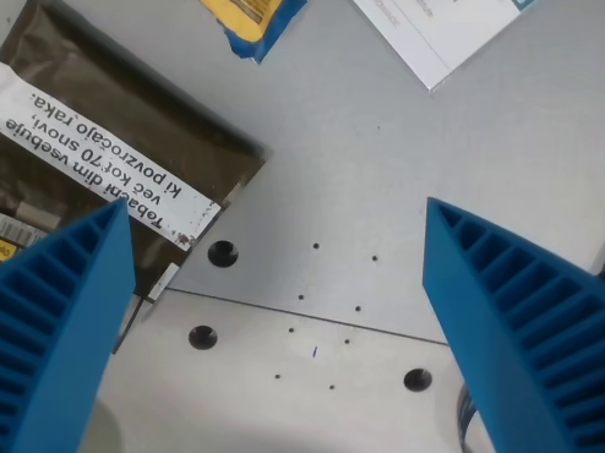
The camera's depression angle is 64°.
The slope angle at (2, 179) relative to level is 19°.
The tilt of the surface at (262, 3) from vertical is 59°.
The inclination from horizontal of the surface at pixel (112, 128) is 5°.
